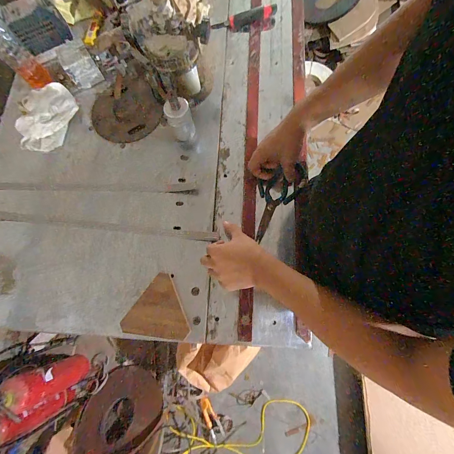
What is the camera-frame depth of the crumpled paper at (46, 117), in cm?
68.4
